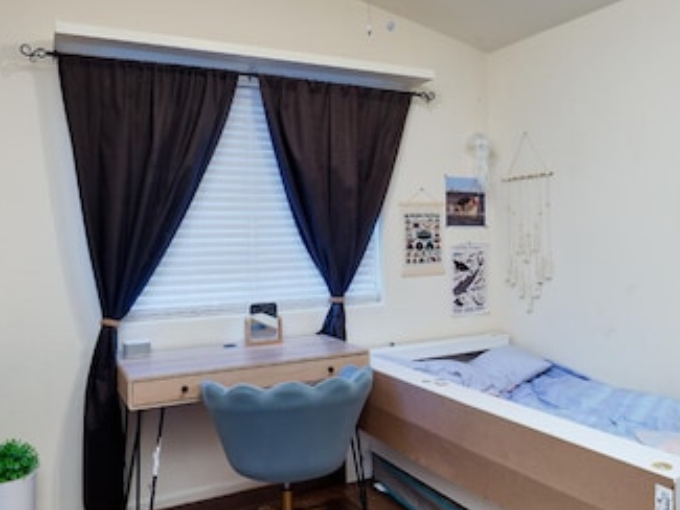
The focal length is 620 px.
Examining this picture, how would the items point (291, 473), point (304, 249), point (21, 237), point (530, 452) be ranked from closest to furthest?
point (530, 452) → point (291, 473) → point (21, 237) → point (304, 249)

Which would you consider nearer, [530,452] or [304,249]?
[530,452]

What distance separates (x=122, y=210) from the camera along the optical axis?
2.89 meters

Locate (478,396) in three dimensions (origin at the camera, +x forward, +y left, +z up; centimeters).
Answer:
(238, -54, -54)

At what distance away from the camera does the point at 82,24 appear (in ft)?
8.97

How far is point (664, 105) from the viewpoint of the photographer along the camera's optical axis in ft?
8.99

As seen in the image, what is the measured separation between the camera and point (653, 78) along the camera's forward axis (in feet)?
9.14

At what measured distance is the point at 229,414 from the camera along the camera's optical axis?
7.65 ft

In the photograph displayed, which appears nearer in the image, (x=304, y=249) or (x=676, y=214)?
(x=676, y=214)

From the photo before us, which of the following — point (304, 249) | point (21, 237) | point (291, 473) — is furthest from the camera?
point (304, 249)

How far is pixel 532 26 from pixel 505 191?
3.19 feet

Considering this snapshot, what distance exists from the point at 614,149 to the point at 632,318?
853mm

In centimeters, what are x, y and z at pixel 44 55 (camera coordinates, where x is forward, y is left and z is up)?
(283, 130, 89)

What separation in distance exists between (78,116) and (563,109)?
8.01 ft

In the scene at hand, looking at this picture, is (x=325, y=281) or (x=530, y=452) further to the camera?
(x=325, y=281)

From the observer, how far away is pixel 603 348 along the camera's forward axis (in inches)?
122

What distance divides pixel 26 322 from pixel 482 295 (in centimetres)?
244

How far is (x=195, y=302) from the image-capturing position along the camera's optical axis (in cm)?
317

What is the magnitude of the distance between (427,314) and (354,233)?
0.71 m

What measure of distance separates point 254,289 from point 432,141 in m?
1.36

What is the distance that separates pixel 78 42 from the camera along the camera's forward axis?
9.04 feet

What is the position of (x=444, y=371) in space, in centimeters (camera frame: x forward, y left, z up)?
(309, -53, -58)

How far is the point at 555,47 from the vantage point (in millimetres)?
3319
